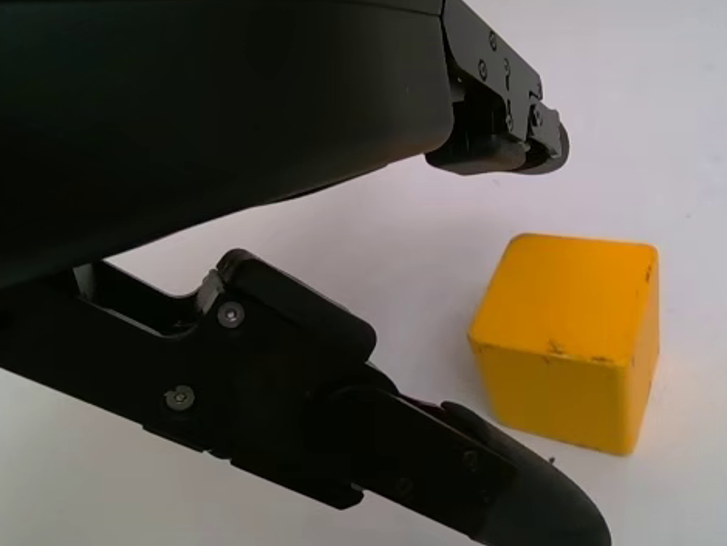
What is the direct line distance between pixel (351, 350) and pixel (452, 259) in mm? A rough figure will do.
Estimated: 175 mm.

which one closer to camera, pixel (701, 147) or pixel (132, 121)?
Pixel (132, 121), I think.

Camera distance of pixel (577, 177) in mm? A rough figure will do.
264 mm from the camera.

